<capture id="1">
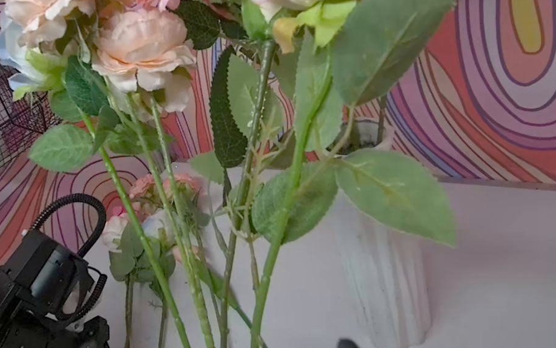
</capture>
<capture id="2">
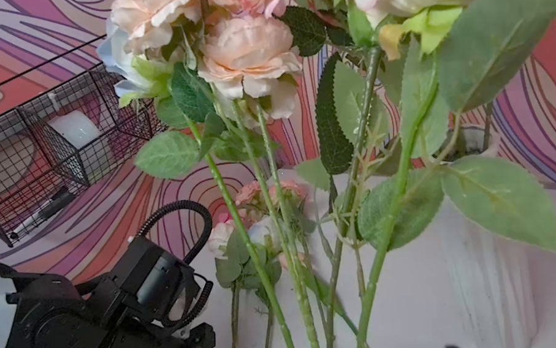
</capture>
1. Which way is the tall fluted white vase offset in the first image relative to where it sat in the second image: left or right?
left
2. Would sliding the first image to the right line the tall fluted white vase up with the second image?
yes
